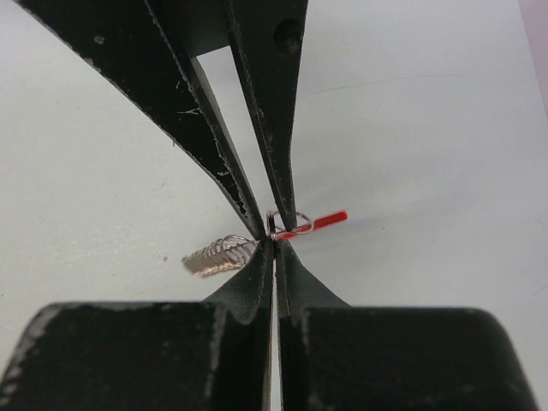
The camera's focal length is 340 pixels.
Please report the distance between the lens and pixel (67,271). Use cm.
29.4
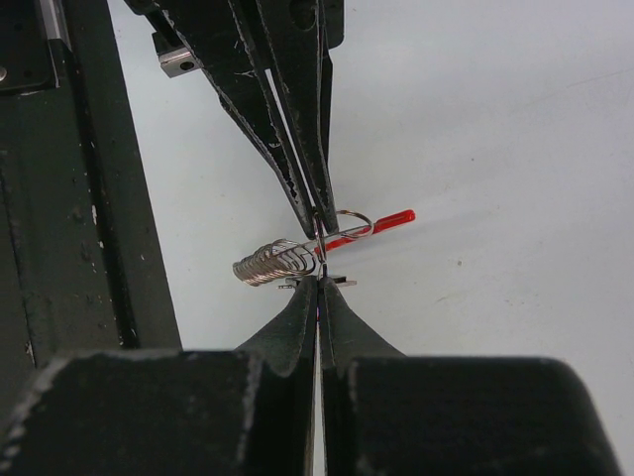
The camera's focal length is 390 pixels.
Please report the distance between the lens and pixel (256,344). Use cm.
8.4
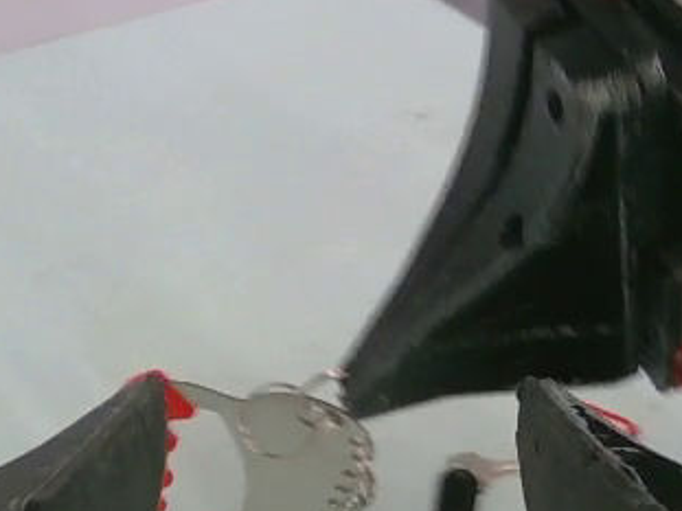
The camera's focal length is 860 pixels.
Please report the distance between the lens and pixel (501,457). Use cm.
48.0
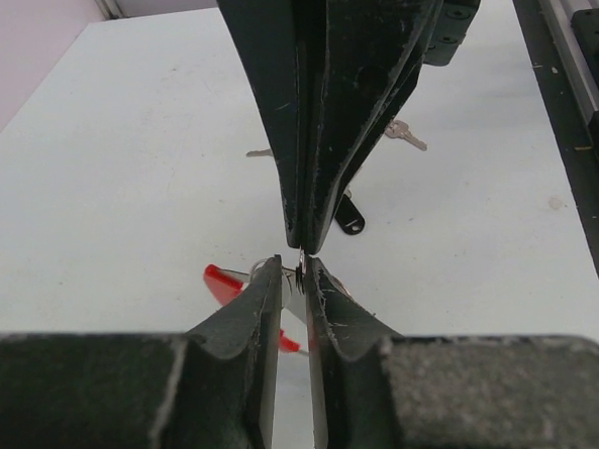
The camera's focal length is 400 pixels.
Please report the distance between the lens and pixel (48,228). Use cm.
42.9
